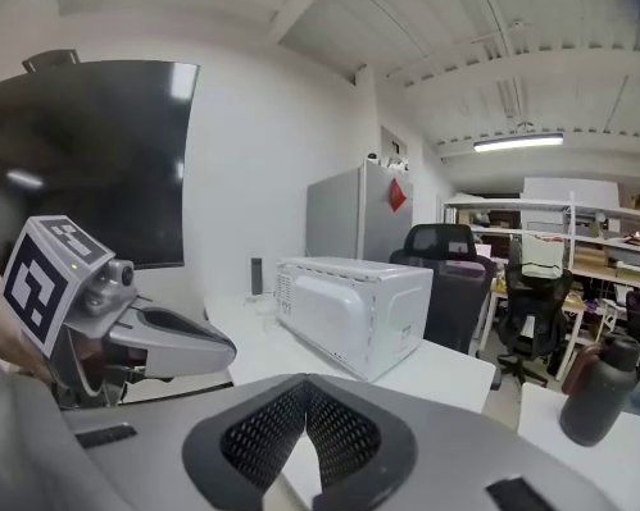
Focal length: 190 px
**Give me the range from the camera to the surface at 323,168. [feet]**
4.8

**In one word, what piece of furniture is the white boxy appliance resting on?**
Table

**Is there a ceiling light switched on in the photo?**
Yes, a long ceiling light is on.

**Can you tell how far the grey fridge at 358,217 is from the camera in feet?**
3.3

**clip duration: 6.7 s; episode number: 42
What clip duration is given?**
The clip duration is 6.7 s.

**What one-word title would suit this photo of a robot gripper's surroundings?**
Workspace

